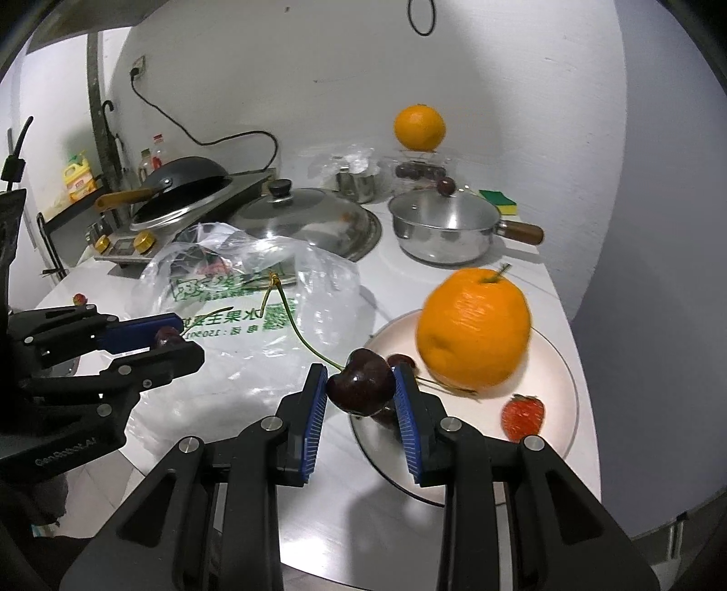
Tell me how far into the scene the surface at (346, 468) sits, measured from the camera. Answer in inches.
Somewhere near 7.1 inches.

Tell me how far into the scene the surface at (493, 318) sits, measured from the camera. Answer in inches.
Somewhere near 6.6 inches.

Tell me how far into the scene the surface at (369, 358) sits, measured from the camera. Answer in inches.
Somewhere near 4.7 inches.

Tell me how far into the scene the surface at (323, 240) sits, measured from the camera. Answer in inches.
Somewhere near 16.0 inches.

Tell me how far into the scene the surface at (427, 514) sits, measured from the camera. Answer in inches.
Somewhere near 5.7 inches.

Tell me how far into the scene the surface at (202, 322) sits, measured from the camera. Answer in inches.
Somewhere near 12.7 inches.

